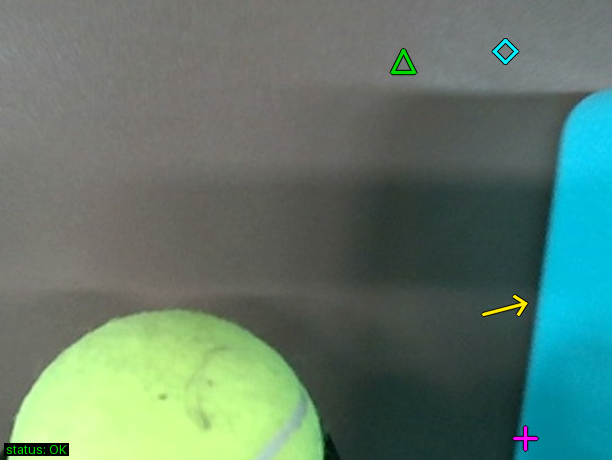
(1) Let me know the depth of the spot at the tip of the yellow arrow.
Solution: 188 mm
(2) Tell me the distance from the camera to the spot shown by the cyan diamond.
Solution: 176 mm
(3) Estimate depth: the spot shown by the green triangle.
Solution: 172 mm
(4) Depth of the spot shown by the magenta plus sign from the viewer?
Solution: 189 mm
